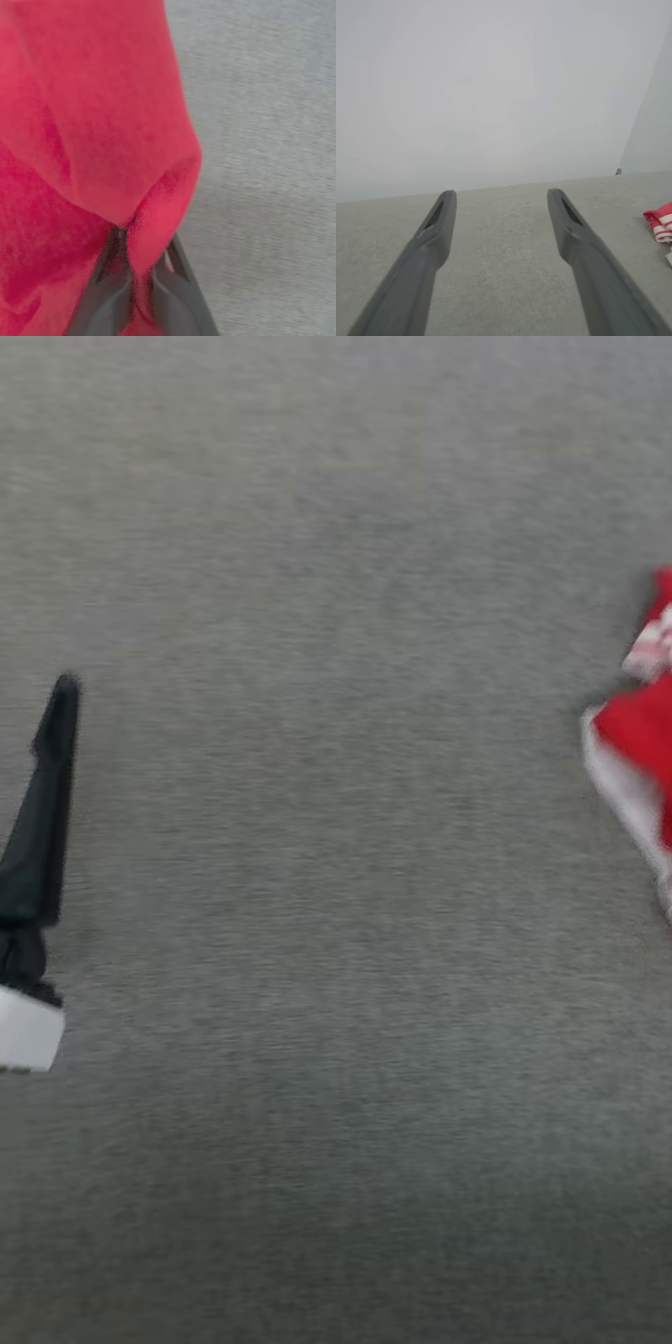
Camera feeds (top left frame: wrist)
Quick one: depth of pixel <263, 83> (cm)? 22.7
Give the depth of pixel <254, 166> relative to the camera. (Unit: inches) 8.2
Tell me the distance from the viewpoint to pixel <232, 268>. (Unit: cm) 19.3
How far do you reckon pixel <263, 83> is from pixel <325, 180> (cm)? 7.3
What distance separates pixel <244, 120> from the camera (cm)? 21.6
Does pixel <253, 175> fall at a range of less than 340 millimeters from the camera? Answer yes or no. Yes
